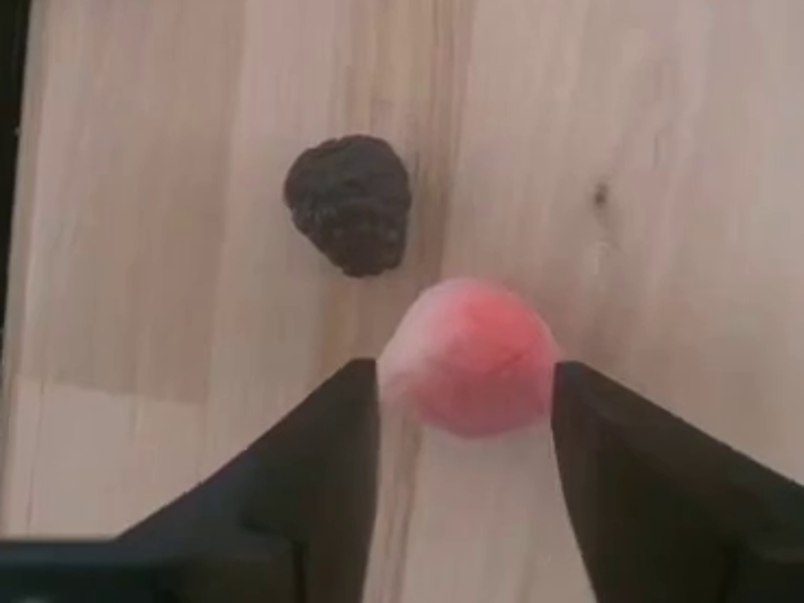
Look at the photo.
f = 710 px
### From the dark berry, is the gripper toward the left or right edge of the image?
(1) right
(2) left
(1)

### Which direction in the image, down or up, should the dark berry be moved toward the small pink fruit @ (464, 355)?
(1) down
(2) up
(1)

### would the gripper's fingertips end up beyond the dark berry after going 4 cm forward?
(1) No
(2) Yes
(2)

